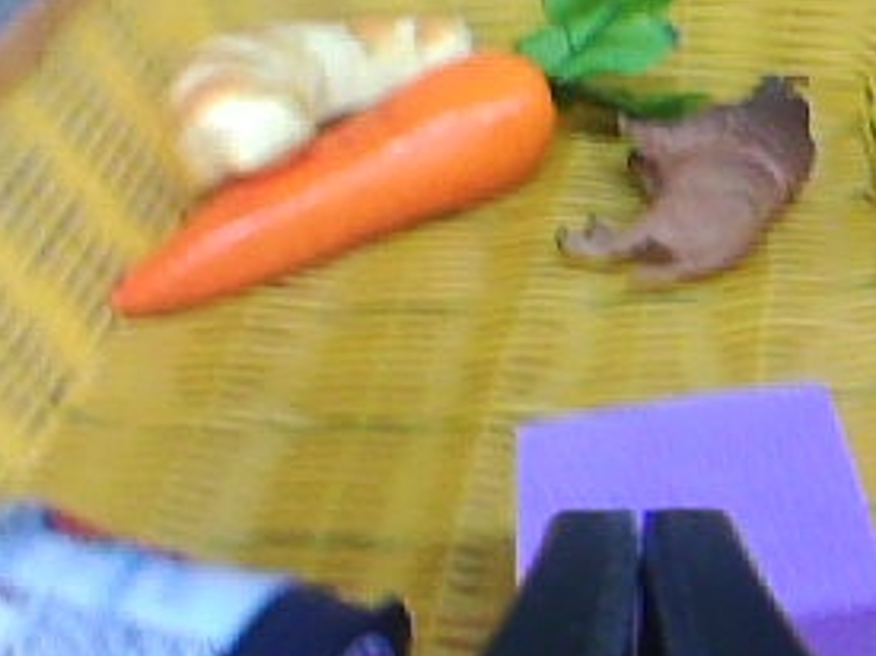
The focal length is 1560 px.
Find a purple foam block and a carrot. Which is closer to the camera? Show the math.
Purple foam block: at (756, 453), depth ≈ 28.6 cm
Carrot: at (466, 128), depth ≈ 45.8 cm
Depths: 28.6 < 45.8
Answer: purple foam block
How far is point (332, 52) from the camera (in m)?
0.485
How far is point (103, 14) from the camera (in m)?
0.485
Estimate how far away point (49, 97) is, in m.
0.445
